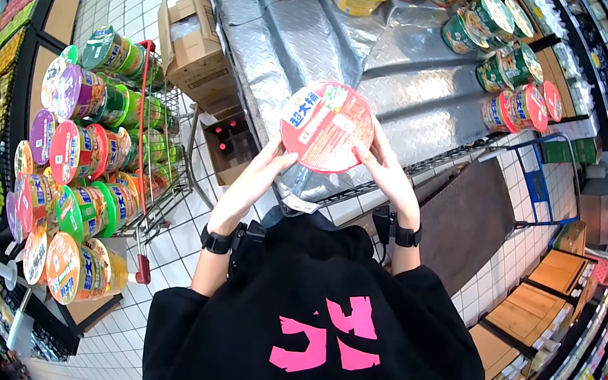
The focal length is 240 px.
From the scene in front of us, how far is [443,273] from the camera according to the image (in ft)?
4.548

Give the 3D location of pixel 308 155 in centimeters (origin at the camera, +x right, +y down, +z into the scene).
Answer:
(0.7, -5.3, 36.9)

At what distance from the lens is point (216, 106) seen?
43.69 inches

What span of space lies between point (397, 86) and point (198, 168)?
1.297 meters

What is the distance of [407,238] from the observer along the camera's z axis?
361mm

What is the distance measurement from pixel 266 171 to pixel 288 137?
0.083 m

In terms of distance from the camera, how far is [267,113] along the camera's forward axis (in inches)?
22.97

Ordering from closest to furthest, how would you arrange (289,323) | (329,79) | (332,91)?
1. (289,323)
2. (332,91)
3. (329,79)

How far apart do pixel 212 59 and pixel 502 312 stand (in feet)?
9.091

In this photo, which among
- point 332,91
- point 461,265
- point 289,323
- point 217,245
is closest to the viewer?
point 289,323

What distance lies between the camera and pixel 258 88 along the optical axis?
58.5 cm

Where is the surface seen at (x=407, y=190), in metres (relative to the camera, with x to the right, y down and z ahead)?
(0.158, 0.000, 0.350)

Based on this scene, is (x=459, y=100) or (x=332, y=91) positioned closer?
(x=332, y=91)

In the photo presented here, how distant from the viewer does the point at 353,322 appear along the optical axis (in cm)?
24.1

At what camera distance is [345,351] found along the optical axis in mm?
197

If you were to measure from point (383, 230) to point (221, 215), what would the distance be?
272mm

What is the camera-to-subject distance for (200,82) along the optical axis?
76.8 centimetres

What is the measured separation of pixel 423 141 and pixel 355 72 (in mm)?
285

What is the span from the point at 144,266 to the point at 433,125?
883 millimetres

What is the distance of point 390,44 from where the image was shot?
524 millimetres

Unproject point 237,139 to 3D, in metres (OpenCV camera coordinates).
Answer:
(-0.377, -0.286, 1.312)

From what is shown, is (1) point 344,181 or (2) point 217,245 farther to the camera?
(1) point 344,181

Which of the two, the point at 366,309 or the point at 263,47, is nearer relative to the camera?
the point at 366,309
